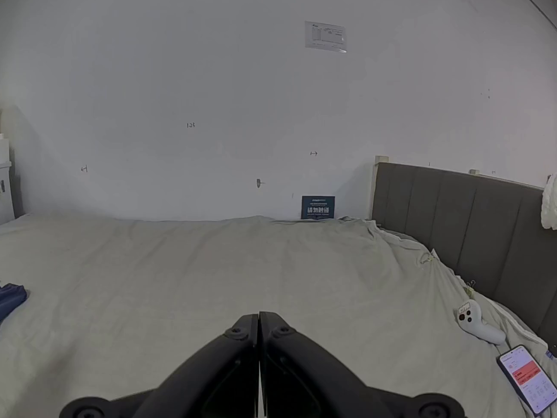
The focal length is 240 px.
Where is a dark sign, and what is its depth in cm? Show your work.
Pixel: (316, 205)
Endpoints: (301, 207), (334, 207)
Span in pixels = 334 - 301 = 33 px
Real span ≈ 17.3 cm
Distance = focal length · real span / span in pixels = 240 · 17.3 / 33 = 125.8 cm
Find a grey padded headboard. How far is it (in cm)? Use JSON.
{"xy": [444, 210], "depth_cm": 62.2}
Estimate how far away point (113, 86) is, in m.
1.021
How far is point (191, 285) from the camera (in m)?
0.564
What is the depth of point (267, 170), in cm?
118.4
